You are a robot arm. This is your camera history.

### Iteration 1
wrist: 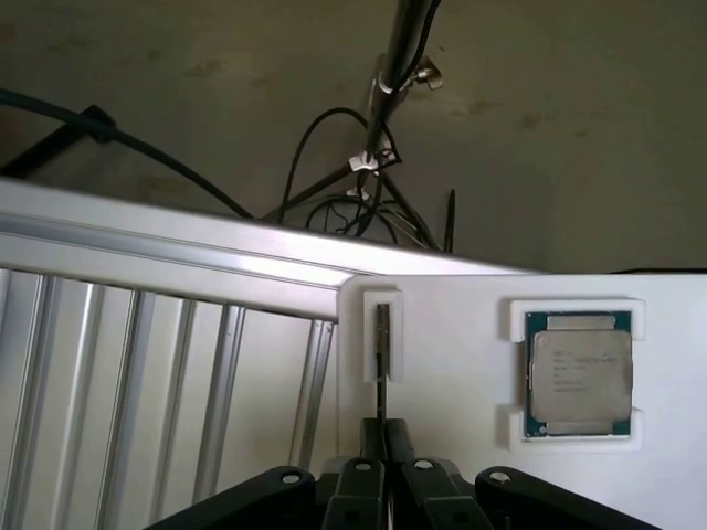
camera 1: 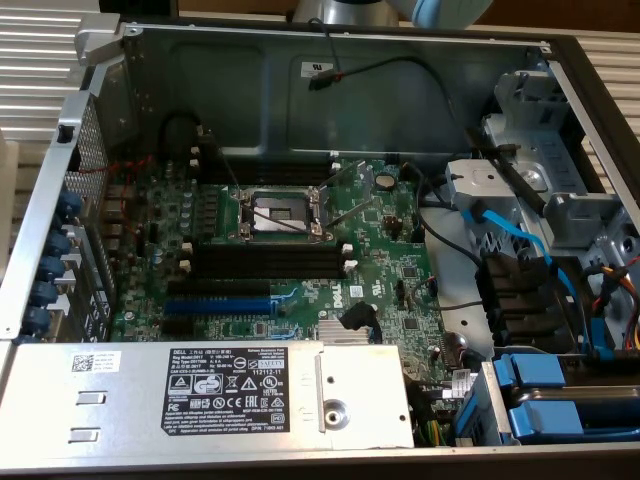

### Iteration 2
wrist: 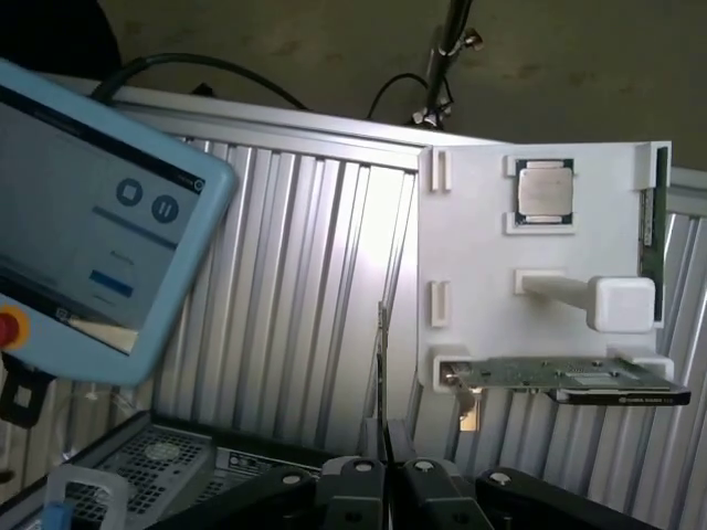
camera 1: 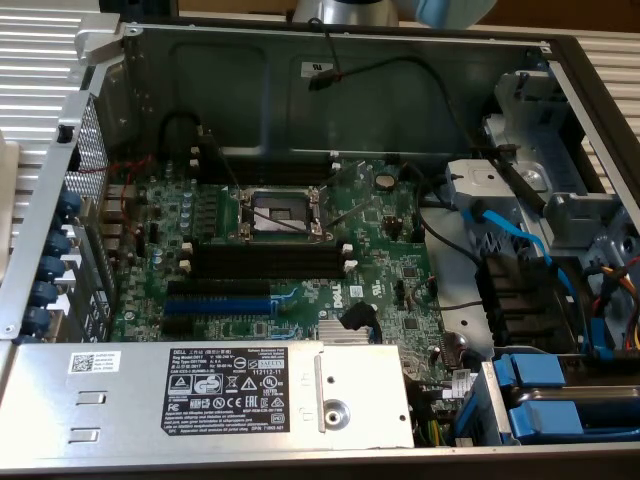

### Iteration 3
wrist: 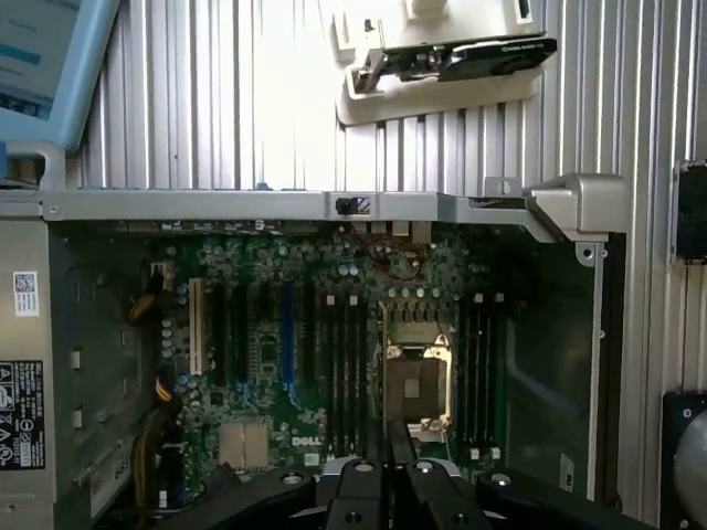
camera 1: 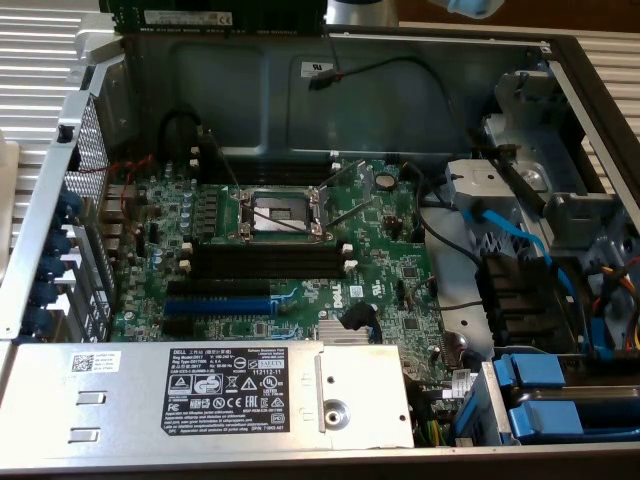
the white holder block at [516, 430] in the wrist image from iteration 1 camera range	18.3 cm
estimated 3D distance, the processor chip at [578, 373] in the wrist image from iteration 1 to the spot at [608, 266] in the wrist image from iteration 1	103.2 cm
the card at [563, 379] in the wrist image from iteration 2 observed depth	31.1 cm
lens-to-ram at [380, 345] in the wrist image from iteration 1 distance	17.3 cm
